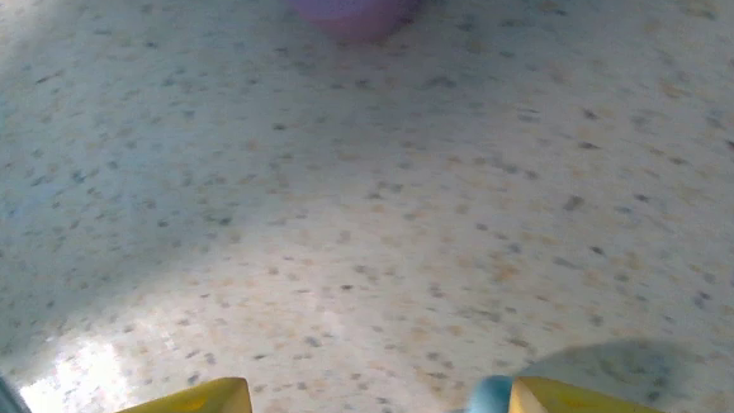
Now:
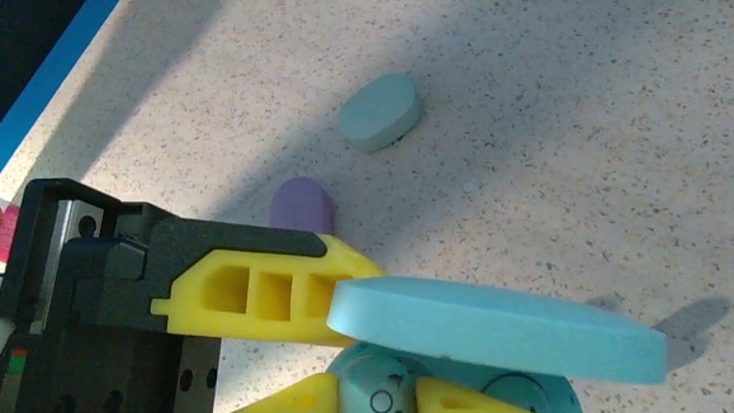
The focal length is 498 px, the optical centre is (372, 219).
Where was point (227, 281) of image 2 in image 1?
moved
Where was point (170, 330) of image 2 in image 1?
moved
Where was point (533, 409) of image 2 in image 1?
on the gripper
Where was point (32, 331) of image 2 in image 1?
moved
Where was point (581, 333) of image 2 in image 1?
moved
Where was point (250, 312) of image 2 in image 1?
moved
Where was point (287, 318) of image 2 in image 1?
moved
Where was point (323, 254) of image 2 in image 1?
moved
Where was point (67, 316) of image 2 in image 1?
moved
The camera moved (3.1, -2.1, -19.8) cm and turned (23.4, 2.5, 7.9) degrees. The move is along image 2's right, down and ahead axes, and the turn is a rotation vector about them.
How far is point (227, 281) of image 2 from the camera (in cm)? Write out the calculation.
In image 1: it moved, so can't triangulate
Estimated depth ≈ 11.5 cm
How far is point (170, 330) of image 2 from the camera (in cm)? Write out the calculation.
In image 1: it moved, so can't triangulate
Estimated depth ≈ 11.0 cm
